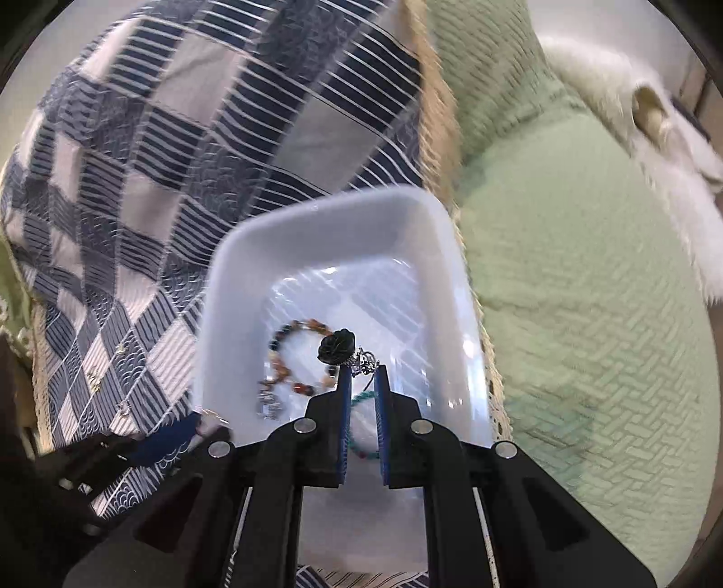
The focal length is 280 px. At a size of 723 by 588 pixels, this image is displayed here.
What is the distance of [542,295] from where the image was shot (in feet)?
0.555

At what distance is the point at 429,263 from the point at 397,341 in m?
0.072

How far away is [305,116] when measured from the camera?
0.188 m

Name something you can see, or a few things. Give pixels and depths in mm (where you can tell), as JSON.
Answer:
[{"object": "black flower pendant", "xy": [336, 345], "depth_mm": 141}, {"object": "bin", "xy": [316, 235], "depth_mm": 252}, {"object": "white furry throw", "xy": [677, 181]}, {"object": "brown bracelet", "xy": [294, 358]}, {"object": "green quilt", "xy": [587, 317], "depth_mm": 145}]

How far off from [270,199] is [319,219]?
0.053 metres

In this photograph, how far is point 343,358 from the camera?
135 mm

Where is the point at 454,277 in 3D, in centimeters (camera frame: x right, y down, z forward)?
(6.2, -1.5, 17.6)

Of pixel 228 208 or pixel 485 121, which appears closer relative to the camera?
pixel 485 121

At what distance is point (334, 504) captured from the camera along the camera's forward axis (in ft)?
0.622

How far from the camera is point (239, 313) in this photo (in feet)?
0.806

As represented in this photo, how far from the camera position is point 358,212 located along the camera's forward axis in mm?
231

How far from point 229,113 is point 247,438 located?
0.282 metres

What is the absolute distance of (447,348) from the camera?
174mm

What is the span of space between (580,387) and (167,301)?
43.2cm

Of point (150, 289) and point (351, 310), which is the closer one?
point (351, 310)

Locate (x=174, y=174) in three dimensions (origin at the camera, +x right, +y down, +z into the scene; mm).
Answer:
(-179, -122, 205)

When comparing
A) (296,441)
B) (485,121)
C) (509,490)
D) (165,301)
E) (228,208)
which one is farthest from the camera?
(165,301)

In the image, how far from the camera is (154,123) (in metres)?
0.163
